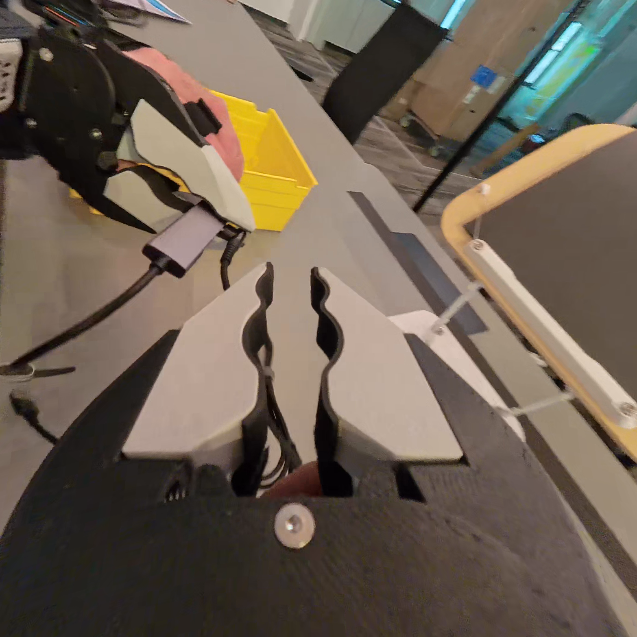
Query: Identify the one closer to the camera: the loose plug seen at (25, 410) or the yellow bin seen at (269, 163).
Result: the loose plug
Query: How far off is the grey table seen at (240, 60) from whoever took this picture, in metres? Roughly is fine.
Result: 0.93m
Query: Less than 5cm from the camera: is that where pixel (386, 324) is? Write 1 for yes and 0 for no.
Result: 0
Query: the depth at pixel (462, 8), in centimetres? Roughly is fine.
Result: 493cm
